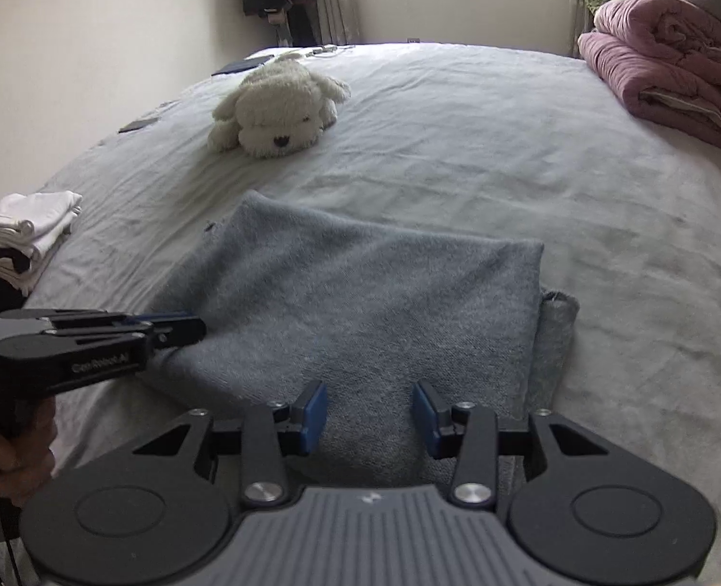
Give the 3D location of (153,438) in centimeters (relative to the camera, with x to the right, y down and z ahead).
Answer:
(-4.9, 3.4, 6.9)

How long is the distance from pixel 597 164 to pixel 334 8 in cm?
237.7

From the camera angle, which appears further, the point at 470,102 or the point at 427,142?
the point at 470,102

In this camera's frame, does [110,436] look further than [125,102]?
No

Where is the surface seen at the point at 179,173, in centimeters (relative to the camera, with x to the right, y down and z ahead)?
(-28.7, -19.2, 49.4)

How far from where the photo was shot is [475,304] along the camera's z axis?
19.7cm

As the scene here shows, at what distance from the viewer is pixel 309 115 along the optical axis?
17.85 inches

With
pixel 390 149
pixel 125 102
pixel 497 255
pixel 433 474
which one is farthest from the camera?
pixel 125 102

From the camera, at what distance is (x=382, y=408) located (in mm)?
168

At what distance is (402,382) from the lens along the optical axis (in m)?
0.174

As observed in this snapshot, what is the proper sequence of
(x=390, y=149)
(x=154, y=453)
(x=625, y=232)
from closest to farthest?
(x=154, y=453)
(x=625, y=232)
(x=390, y=149)

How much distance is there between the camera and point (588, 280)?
0.788 ft

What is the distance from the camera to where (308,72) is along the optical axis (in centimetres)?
44.0

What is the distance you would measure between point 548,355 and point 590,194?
9.47 inches

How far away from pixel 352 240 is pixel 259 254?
7.1 cm

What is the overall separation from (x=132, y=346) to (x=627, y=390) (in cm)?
28.5

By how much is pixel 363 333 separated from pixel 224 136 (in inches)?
18.05

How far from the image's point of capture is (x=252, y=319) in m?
0.227

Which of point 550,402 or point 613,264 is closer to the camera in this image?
point 550,402

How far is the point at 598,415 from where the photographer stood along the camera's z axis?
0.167 m

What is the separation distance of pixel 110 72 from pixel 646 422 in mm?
2226

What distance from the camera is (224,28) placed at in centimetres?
176.9

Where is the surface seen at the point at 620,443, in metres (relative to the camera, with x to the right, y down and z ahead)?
(0.149, 0.085, 0.151)
